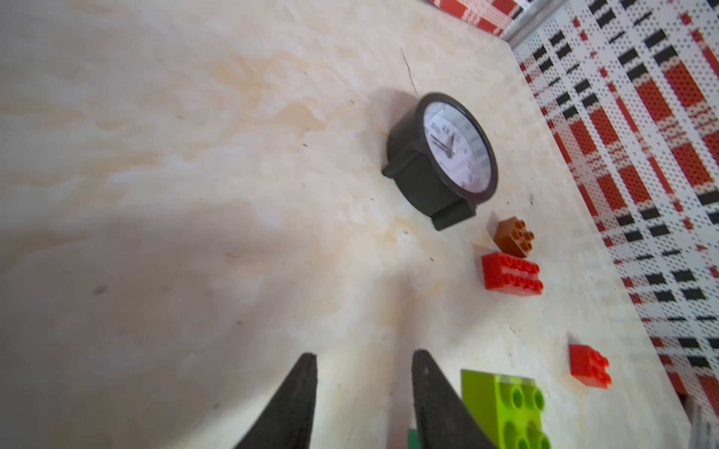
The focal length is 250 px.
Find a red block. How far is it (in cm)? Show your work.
Pixel: (510, 273)
Edges: (508, 293), (515, 257)
Apparent size = sqrt((515 - 508)^2 + (293 - 257)^2) = 37 px
Real size ≈ 3.3 cm
Distance from the camera = focal length * real size / apparent size = 250 * 3.3 / 37 = 22.3 cm
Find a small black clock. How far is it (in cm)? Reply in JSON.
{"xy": [460, 158], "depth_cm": 24.3}
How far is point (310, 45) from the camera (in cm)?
22.4
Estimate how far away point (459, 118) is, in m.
0.247
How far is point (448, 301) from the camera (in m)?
0.214
